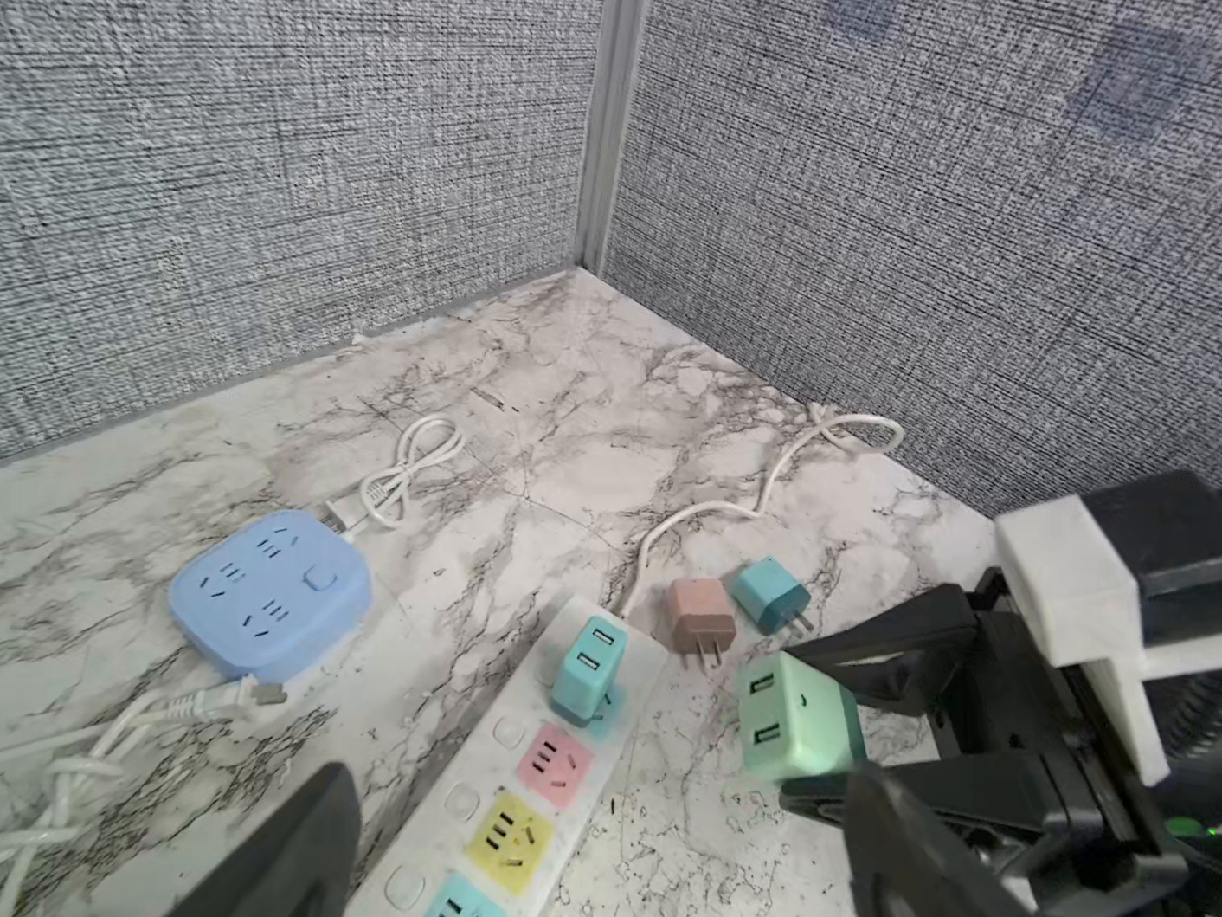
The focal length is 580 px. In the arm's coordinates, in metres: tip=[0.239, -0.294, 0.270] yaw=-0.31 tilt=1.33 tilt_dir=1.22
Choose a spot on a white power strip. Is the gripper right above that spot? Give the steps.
White power strip: at (453, 898)
Where the gripper would land: below the image
Offset right in the image: about -0.025 m
Offset up in the image: about 0.039 m
Image right, in the arm's axes = (cos(yaw), sin(yaw)) = (cos(-0.31), sin(-0.31)) = (0.952, -0.305)
Image up, in the arm's axes = (-sin(yaw), cos(yaw)) = (0.305, 0.952)
Move = offset right * image right + offset up * image up = -0.025 * (0.952, -0.305) + 0.039 * (0.305, 0.952) = (-0.012, 0.045) m
Target = tip + move = (0.239, -0.294) + (-0.012, 0.045) = (0.227, -0.249) m
Distance to move = sqrt((-0.012)^2 + 0.045^2) = 0.047 m
Lined up (within 0.02 m)? 0.047 >= 0.02, so no
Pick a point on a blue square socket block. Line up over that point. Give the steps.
Blue square socket block: at (268, 598)
Where the gripper would land: below the image
Offset right in the image: about -0.160 m
Offset up in the image: about 0.176 m
Image right, in the arm's axes = (cos(yaw), sin(yaw)) = (cos(-0.31), sin(-0.31)) = (0.952, -0.305)
Image up, in the arm's axes = (-sin(yaw), cos(yaw)) = (0.305, 0.952)
Move = offset right * image right + offset up * image up = -0.160 * (0.952, -0.305) + 0.176 * (0.305, 0.952) = (-0.099, 0.216) m
Target = tip + move = (0.239, -0.294) + (-0.099, 0.216) = (0.140, -0.078) m
Distance to move = sqrt((-0.099)^2 + 0.216^2) = 0.238 m
Lined up already (within 0.02 m)? 0.238 >= 0.02, so no
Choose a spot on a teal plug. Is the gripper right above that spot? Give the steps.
Teal plug: at (799, 714)
Where the gripper would land: below the image
Offset right in the image: about 0.088 m
Offset up in the image: about 0.060 m
Image right, in the arm's axes = (cos(yaw), sin(yaw)) = (cos(-0.31), sin(-0.31)) = (0.952, -0.305)
Image up, in the arm's axes = (-sin(yaw), cos(yaw)) = (0.305, 0.952)
Move = offset right * image right + offset up * image up = 0.088 * (0.952, -0.305) + 0.060 * (0.305, 0.952) = (0.102, 0.030) m
Target = tip + move = (0.239, -0.294) + (0.102, 0.030) = (0.341, -0.264) m
Distance to move = sqrt(0.102^2 + 0.030^2) = 0.106 m
Lined up (within 0.02 m)? 0.106 >= 0.02, so no
